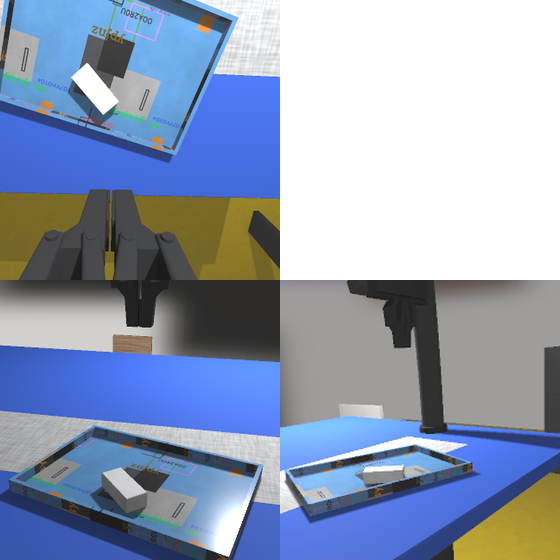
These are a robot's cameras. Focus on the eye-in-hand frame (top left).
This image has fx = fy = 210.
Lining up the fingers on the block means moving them 2.5 centimetres to the left and 4.5 centimetres up.
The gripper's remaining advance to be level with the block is 21.0 centimetres.
